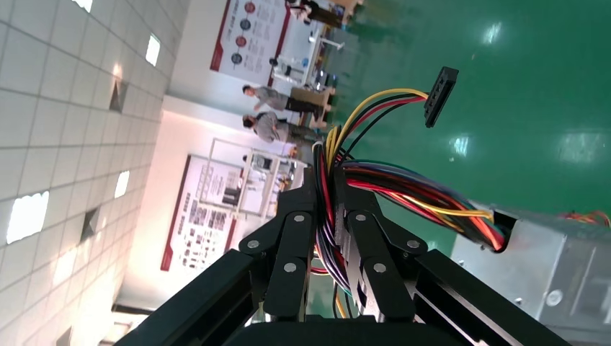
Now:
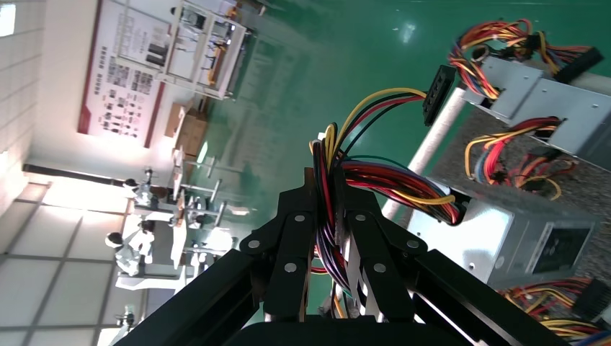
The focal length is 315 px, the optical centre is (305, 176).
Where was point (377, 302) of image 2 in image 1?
on the gripper
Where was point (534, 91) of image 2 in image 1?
out of view
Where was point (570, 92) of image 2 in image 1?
out of view
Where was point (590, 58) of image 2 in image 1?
out of view
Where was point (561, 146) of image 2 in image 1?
out of view
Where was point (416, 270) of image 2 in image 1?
on the gripper
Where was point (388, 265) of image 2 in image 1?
on the gripper
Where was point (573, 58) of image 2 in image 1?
out of view
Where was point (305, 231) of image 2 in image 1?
on the gripper
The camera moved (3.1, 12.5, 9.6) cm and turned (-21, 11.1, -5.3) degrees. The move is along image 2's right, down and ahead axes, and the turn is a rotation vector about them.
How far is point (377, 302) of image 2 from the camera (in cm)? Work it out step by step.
In image 1: it moves with the camera, so can't triangulate
Estimated depth ≈ 8.3 cm
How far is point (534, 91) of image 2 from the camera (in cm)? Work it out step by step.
In image 1: out of view, so can't triangulate
Estimated depth ≈ 37.2 cm
